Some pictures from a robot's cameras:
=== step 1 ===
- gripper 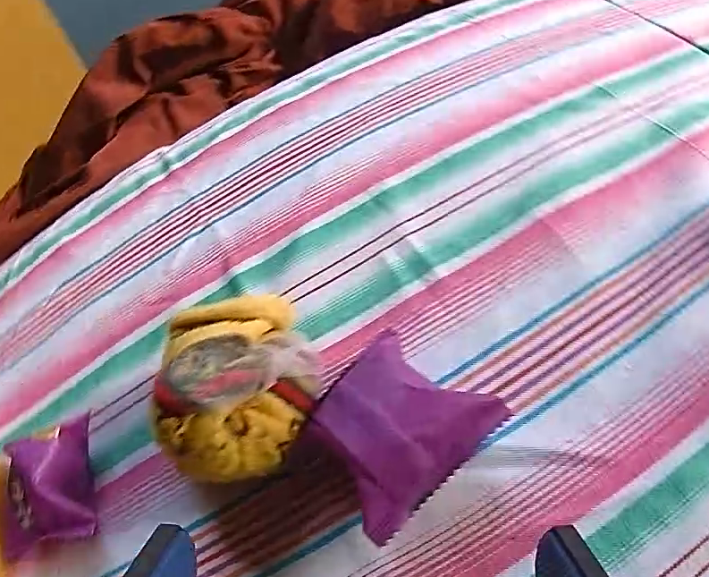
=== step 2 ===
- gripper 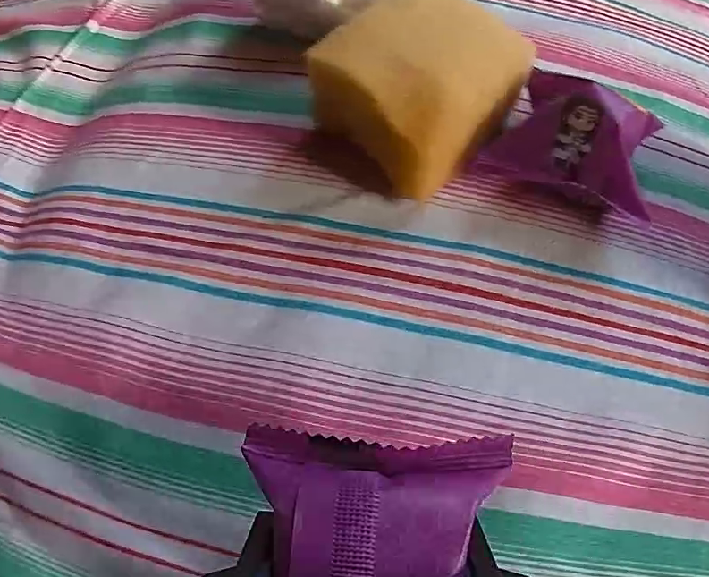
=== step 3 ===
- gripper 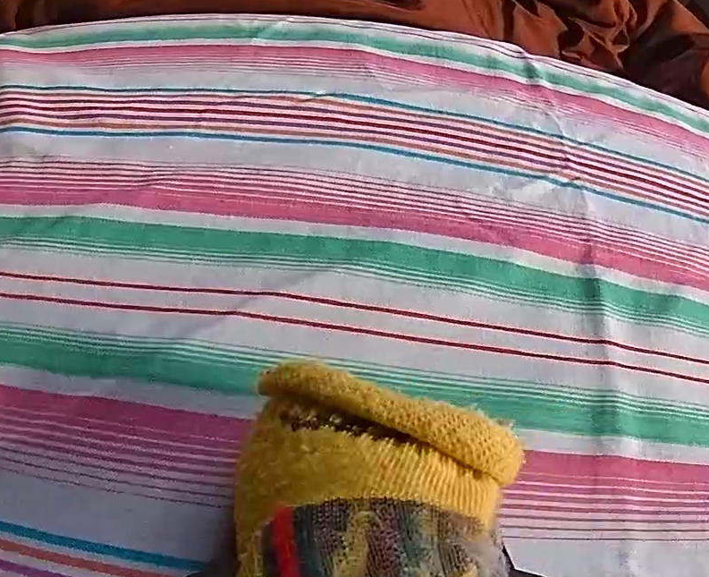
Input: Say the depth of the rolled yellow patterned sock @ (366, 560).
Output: The rolled yellow patterned sock @ (366, 560) sits about 6.9 centimeters away.
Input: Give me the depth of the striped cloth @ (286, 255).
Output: It's 16.8 centimeters away.
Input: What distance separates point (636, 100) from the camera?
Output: I'd estimate 25.2 centimeters.
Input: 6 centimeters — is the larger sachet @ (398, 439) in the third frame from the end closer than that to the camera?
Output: No
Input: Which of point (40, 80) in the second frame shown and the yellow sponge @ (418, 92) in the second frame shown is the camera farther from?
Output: Point (40, 80) in the second frame shown is further.
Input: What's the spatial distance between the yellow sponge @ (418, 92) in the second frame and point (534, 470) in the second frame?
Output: Straight line: 11.2 centimeters.
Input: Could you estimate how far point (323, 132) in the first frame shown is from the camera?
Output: 31.0 centimeters or so.
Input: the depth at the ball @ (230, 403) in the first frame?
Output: 16.1 centimeters.
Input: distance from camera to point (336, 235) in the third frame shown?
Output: Depth: 17.5 centimeters.
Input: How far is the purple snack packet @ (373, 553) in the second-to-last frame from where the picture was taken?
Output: It's 8.8 centimeters away.
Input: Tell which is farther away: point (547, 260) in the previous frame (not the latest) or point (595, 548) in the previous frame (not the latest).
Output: Point (547, 260) in the previous frame (not the latest).
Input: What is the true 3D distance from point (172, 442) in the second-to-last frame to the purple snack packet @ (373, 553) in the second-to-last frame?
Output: roughly 7.4 centimeters
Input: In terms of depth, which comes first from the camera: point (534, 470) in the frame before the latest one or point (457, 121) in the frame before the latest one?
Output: Point (534, 470) in the frame before the latest one is closer.
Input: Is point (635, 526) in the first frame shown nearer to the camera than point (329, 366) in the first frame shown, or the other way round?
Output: Going with point (635, 526) in the first frame shown.
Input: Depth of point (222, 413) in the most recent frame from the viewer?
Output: Roughly 13.6 centimeters from the viewpoint.
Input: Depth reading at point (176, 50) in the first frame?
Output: Looks like 47.6 centimeters.
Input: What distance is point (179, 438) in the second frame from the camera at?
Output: Somewhere near 14.0 centimeters.
